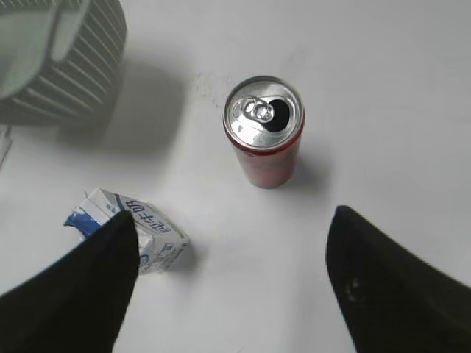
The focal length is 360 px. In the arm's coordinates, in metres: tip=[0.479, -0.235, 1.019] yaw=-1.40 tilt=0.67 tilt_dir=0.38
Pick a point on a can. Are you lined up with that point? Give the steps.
Can: at (266, 132)
Going straight down, the gripper lands at: (269, 242)
Offset right in the picture ≈ 0.007 m
Offset up in the picture ≈ 0.070 m
Picture right, in the arm's axes = (cos(yaw), sin(yaw)) = (cos(-1.40), sin(-1.40)) = (0.170, -0.985)
Picture up, in the arm's axes = (-sin(yaw), cos(yaw)) = (0.985, 0.170)
Move = offset right · picture right + offset up · picture up = 0.007 · (0.170, -0.985) + 0.070 · (0.985, 0.170) = (0.070, 0.005) m
Target = tip + move = (0.479, -0.235) + (0.070, 0.005) = (0.549, -0.230) m
Distance to move = √(0.070² + 0.005²) = 0.070 m
Lined up (within 0.02 m)? 0.070 ≥ 0.02, so no
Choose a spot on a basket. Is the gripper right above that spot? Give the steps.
Basket: at (59, 52)
Going straight down, the gripper lands at: (269, 242)
Offset right in the picture ≈ -0.151 m
Offset up in the picture ≈ 0.145 m
Picture right, in the arm's axes = (cos(yaw), sin(yaw)) = (cos(-1.40), sin(-1.40)) = (0.170, -0.985)
Picture up, in the arm's axes = (-sin(yaw), cos(yaw)) = (0.985, 0.170)
Move = offset right · picture right + offset up · picture up = -0.151 · (0.170, -0.985) + 0.145 · (0.985, 0.170) = (0.117, 0.173) m
Target = tip + move = (0.479, -0.235) + (0.117, 0.173) = (0.596, -0.062) m
Distance to move = √(0.117² + 0.173²) = 0.209 m
Lined up (within 0.02 m)? 0.209 ≥ 0.02, so no
